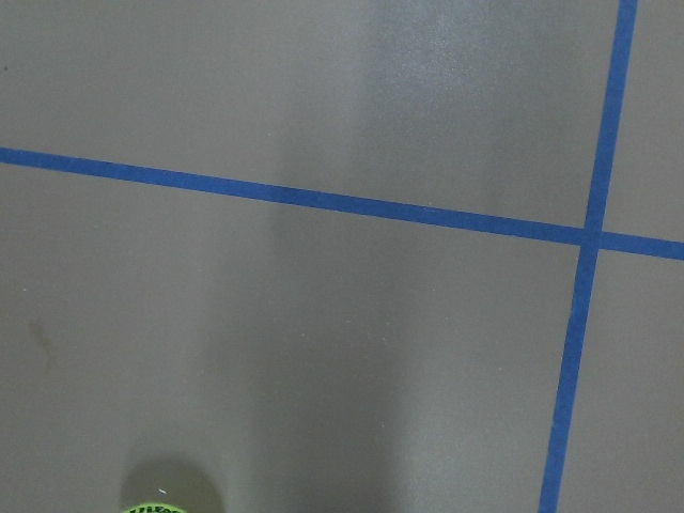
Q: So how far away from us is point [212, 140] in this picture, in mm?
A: Estimated at 309 millimetres.
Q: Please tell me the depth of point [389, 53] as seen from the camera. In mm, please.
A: Maybe 298 millimetres.
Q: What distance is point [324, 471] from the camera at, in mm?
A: Estimated at 301 millimetres.
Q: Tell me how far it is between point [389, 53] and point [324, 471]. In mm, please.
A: About 257 millimetres apart.
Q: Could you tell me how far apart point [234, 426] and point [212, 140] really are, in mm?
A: Around 179 millimetres, point to point.
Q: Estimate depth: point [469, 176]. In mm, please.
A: Roughly 293 millimetres.
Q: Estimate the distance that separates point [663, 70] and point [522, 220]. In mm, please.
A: Looks like 117 millimetres.
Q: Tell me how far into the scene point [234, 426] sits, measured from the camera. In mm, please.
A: 307 millimetres.
